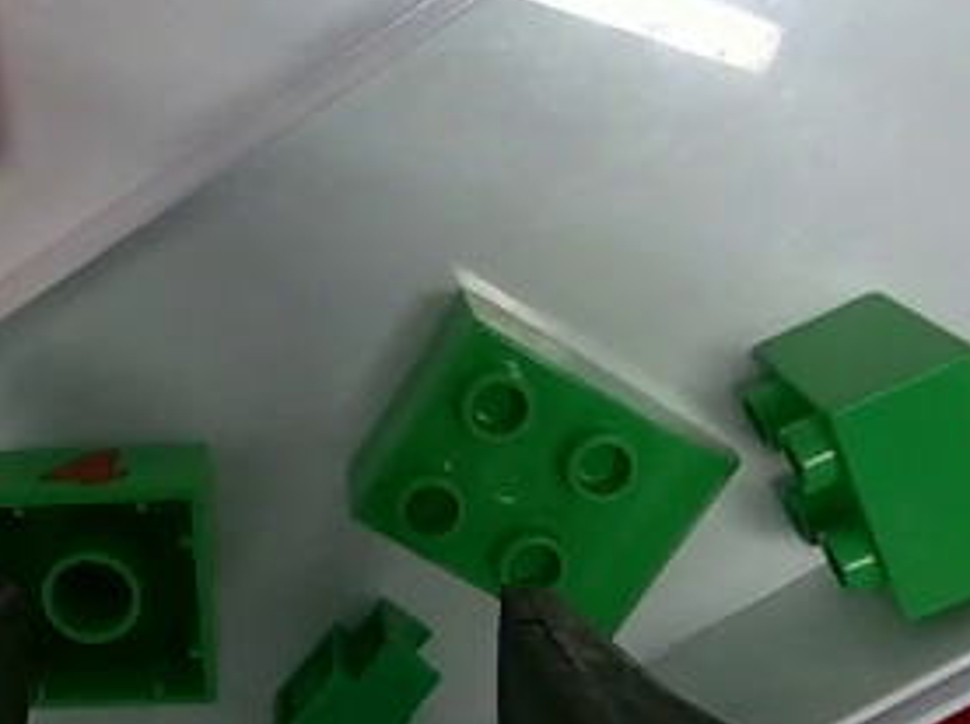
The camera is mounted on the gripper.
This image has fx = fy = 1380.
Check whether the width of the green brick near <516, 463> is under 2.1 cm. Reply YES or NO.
NO
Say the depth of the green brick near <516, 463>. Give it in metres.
0.180 m.
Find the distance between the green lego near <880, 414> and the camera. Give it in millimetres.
Maybe 165 mm.
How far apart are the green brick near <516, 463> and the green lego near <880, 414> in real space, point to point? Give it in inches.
It's about 1.8 in.
